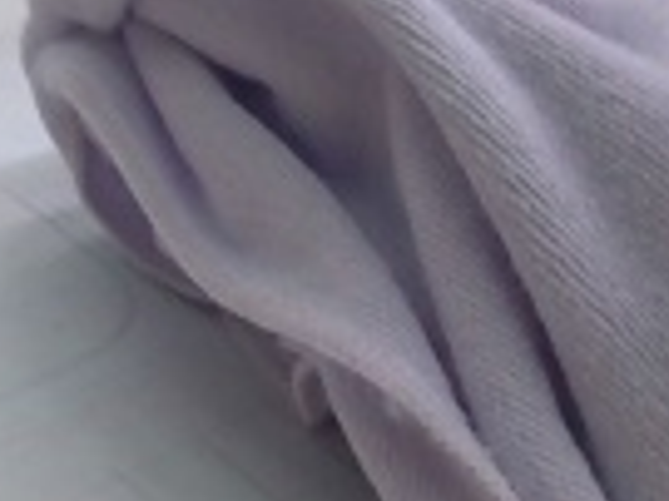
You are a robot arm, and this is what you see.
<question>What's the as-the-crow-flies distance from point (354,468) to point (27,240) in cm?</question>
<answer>about 10.7 cm</answer>
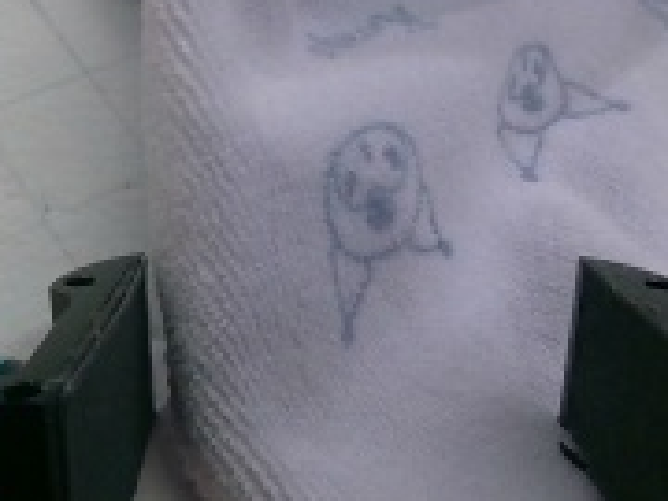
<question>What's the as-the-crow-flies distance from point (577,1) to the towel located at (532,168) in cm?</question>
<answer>about 5.3 cm</answer>
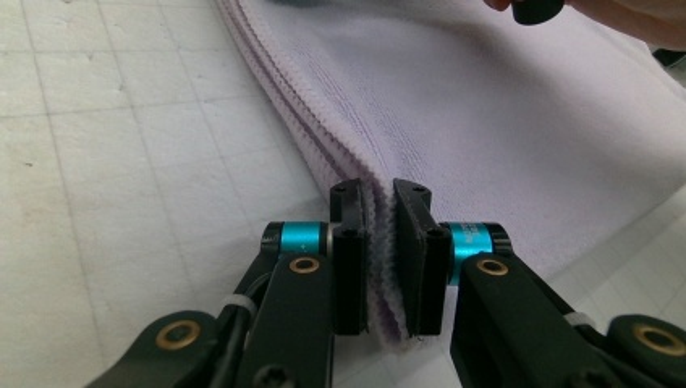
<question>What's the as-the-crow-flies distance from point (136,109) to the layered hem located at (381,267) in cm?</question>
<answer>about 8.7 cm</answer>
